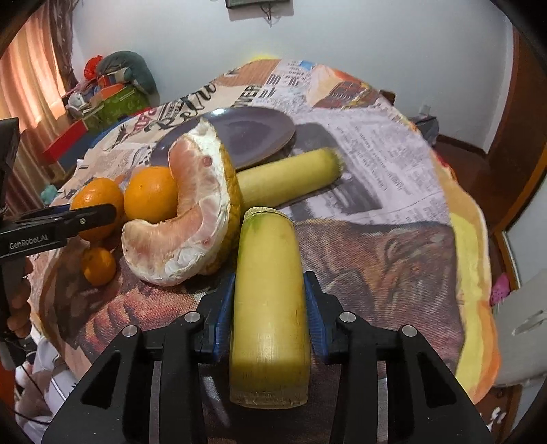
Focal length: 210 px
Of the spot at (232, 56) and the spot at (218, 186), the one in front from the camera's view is the spot at (218, 186).
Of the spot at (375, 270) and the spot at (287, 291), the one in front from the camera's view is the spot at (287, 291).
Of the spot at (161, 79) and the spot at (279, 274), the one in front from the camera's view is the spot at (279, 274).
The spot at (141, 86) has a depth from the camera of 1143 millimetres.
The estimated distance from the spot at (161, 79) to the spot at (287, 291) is 1841 millimetres.
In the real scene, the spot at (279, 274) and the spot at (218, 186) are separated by 67 millimetres, point to point.
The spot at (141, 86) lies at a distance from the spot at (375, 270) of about 1830 millimetres.
